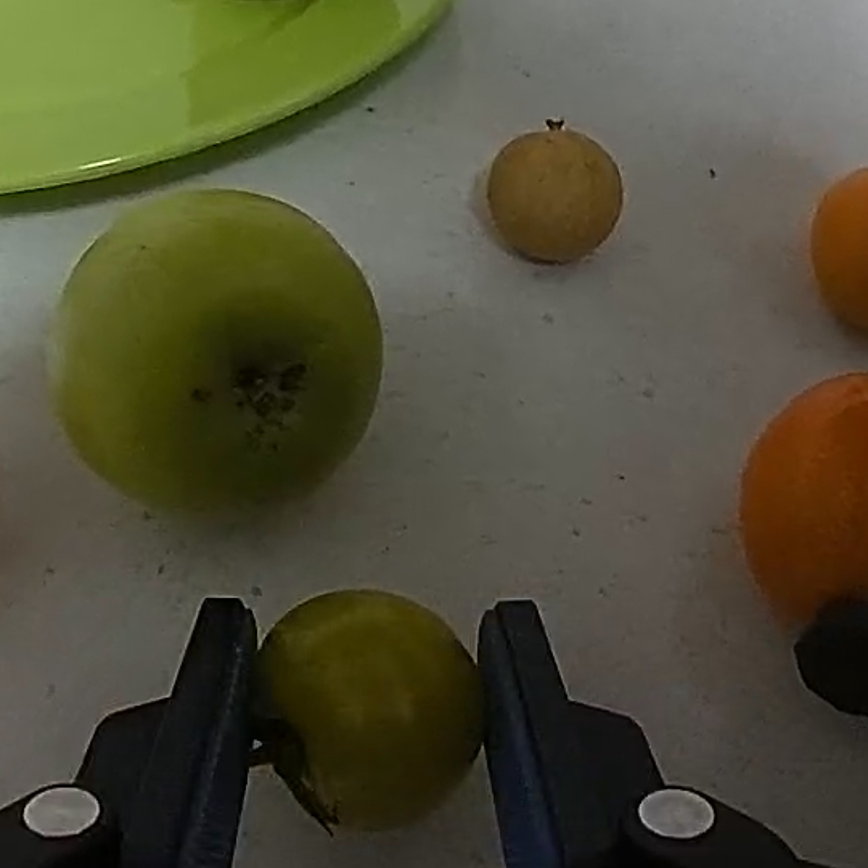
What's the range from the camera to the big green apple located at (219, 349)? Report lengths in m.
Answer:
About 0.131m from the camera.
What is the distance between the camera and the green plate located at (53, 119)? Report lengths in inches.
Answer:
About 8.1in from the camera.
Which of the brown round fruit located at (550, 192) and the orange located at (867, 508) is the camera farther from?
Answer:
Farther: the brown round fruit
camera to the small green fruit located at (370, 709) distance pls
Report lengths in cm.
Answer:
10.4cm or so.
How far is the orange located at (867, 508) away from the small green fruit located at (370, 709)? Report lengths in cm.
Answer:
My estimate is 7.3cm.
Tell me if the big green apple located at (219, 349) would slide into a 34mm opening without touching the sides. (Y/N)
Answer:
N.
